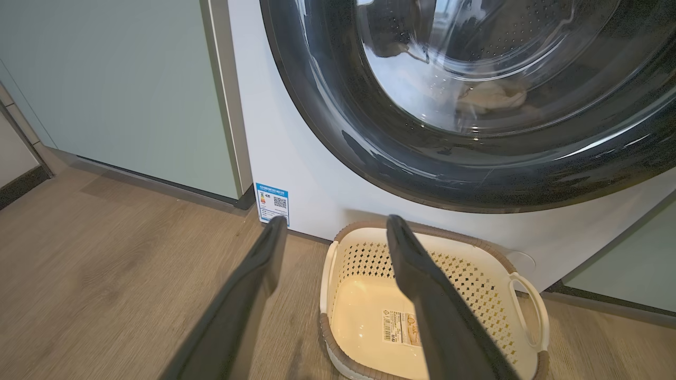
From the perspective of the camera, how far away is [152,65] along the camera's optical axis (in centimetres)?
37.6

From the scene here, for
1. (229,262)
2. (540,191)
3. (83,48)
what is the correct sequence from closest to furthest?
(540,191) → (83,48) → (229,262)

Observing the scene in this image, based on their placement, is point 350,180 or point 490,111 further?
point 350,180

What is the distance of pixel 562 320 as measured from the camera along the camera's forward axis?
1.621 ft

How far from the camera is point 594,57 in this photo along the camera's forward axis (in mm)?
257

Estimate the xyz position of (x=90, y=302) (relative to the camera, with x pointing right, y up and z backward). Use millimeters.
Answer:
(-458, -220, -462)

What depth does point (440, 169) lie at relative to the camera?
33.4cm

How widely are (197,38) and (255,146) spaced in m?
0.17

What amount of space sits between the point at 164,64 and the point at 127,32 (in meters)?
0.06

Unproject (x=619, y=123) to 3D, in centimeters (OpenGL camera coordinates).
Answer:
(29.0, 6.2, -24.7)

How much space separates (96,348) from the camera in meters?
0.41

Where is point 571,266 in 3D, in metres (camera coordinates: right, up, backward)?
(0.402, -0.140, -0.423)

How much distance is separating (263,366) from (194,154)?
1.270 feet

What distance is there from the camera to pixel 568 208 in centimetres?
35.2

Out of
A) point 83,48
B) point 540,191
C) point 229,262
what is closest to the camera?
point 540,191

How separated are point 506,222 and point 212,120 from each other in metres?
0.49

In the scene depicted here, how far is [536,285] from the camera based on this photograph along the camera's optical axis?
478 mm

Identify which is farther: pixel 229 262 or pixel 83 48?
pixel 229 262

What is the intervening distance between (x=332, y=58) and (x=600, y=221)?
1.425 ft

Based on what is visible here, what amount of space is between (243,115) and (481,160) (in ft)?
1.11

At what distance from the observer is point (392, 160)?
0.34 m

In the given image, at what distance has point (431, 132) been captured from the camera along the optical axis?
344mm
